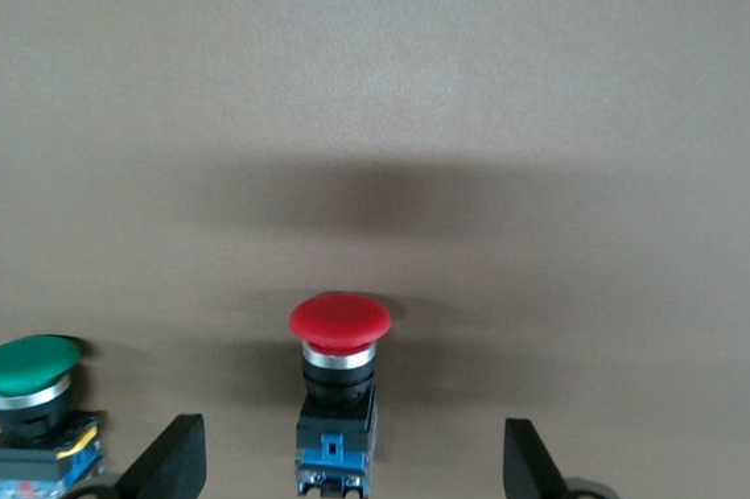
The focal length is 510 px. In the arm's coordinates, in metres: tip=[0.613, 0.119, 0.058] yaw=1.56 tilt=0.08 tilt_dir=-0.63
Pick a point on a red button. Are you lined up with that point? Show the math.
Red button: pixel (338, 322)
Where the gripper would land: (368, 383)
Offset right in the image ≈ -0.010 m
Offset up in the image ≈ 0.025 m
Image right, in the arm's axes = (cos(yaw), sin(yaw)) = (cos(1.56), sin(1.56)) = (0.011, 1.000)
Image up, in the arm's axes = (-sin(yaw), cos(yaw)) = (-1.000, 0.011)
Move = offset right * image right + offset up * image up = -0.010 * (0.011, 1.000) + 0.025 * (-1.000, 0.011) = (-0.025, -0.010) m
Target = tip + move = (0.613, 0.119) + (-0.025, -0.010) = (0.588, 0.109) m
Length of the move = sqrt((-0.025)^2 + (-0.010)^2) = 0.027 m
Lined up (within 0.02 m)? 0.027 >= 0.02, so no
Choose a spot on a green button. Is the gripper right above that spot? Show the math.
Green button: pixel (21, 367)
Where the gripper would land: (368, 383)
Offset right in the image ≈ -0.142 m
Offset up in the image ≈ 0.004 m
Image right, in the arm's axes = (cos(yaw), sin(yaw)) = (cos(1.56), sin(1.56)) = (0.011, 1.000)
Image up, in the arm's axes = (-sin(yaw), cos(yaw)) = (-1.000, 0.011)
Move = offset right * image right + offset up * image up = -0.142 * (0.011, 1.000) + 0.004 * (-1.000, 0.011) = (-0.006, -0.142) m
Target = tip + move = (0.613, 0.119) + (-0.006, -0.142) = (0.607, -0.023) m
Length of the move = sqrt((-0.006)^2 + (-0.142)^2) = 0.142 m
Lined up (within 0.02 m)? 0.142 >= 0.02, so no
